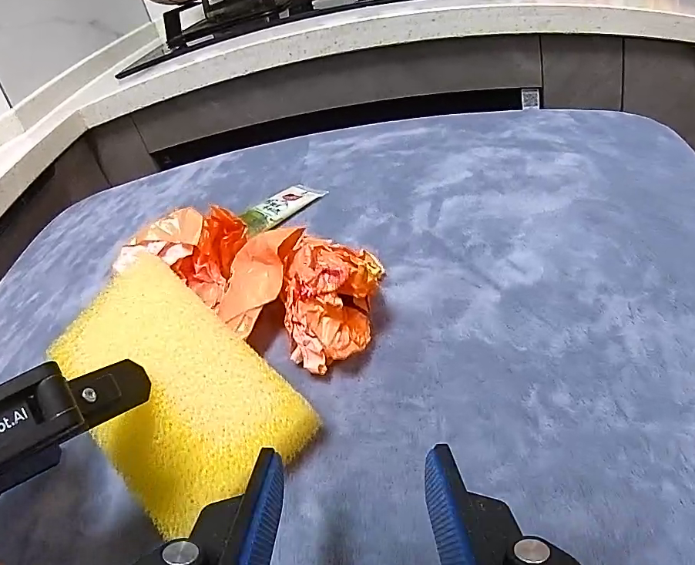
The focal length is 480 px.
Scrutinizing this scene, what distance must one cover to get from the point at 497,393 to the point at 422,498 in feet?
0.179

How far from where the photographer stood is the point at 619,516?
134 millimetres

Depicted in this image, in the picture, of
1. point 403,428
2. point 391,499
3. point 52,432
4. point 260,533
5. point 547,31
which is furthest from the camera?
point 547,31

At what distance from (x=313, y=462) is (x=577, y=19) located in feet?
1.933

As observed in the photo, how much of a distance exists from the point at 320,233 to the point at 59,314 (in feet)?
0.716

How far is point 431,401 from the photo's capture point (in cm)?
19.2

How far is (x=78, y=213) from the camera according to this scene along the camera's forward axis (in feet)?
1.611

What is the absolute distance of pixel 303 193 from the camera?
0.346m

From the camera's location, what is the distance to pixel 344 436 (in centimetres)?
19.0

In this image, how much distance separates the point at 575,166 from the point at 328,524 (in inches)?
11.00

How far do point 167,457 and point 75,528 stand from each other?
84mm

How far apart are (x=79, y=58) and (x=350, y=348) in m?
0.953

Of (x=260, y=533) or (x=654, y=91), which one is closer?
(x=260, y=533)

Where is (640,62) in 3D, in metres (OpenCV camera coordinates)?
(0.389, -0.314, 0.510)

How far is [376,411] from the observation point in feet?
0.639

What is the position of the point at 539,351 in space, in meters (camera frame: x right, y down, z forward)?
(0.085, 0.029, 0.197)

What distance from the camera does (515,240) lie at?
25.6 centimetres

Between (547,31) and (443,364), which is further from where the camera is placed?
(547,31)

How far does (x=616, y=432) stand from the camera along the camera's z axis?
159 mm

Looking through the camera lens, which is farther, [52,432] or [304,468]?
[304,468]

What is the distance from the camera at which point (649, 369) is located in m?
0.175

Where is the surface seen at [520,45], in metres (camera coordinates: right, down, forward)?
(0.217, -0.312, 0.534)

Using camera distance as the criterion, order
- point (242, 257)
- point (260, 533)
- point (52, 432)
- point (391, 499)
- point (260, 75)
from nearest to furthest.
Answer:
point (260, 533) → point (52, 432) → point (391, 499) → point (242, 257) → point (260, 75)
